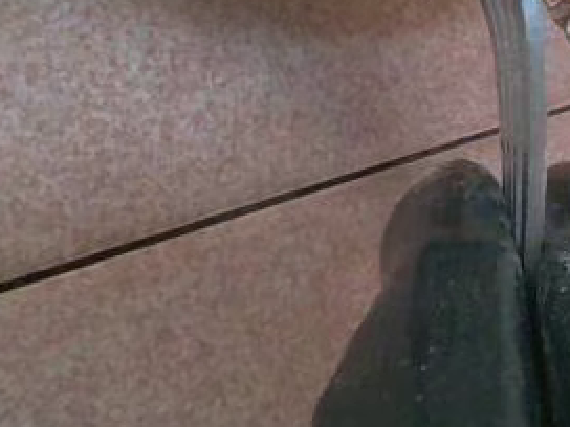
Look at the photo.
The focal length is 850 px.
**Question:** Distance from camera to the surface at <93, 266> minus distance to the surface at <470, 266>: what is it?
**Answer:** Estimated 2.8 cm.

**Question:** Compute the norm of the vector from the surface at <93, 266> to the surface at <470, 266>.
**Answer:** Roughly 4.7 cm in a straight line.

**Question:** Give the 3D distance separating the surface at <319, 287> and the surface at <45, 208>.
**Answer:** They're about 3.6 cm apart.

**Question:** Between the surface at <411, 30> and the surface at <45, 208>, which is nearer the lens?
**Answer:** Looks like the surface at <45, 208>.

